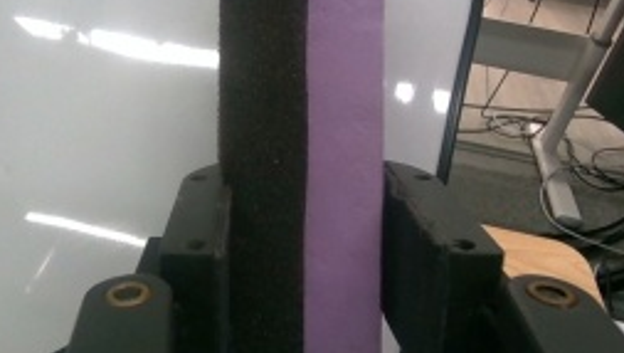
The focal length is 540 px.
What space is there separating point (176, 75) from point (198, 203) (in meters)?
0.077

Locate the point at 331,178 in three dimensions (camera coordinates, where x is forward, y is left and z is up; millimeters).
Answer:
(93, -3, 0)

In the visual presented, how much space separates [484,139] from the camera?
1926 millimetres

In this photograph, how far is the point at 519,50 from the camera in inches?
67.46

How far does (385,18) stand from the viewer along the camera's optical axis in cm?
14.5

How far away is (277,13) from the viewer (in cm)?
9.1

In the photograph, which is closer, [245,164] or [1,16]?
[245,164]

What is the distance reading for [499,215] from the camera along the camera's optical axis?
1.628m

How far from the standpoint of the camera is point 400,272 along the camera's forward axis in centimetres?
8.9

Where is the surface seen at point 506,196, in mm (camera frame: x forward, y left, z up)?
(1699, -587, -60)

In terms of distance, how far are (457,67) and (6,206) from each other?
132 mm

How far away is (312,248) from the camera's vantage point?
0.307 ft

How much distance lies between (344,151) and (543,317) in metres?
0.040

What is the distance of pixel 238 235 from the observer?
3.65 inches

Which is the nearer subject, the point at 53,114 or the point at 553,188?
the point at 53,114

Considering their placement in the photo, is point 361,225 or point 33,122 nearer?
point 361,225

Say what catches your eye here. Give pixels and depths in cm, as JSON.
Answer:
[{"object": "purple-and-black eraser", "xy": [302, 129], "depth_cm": 9.2}]
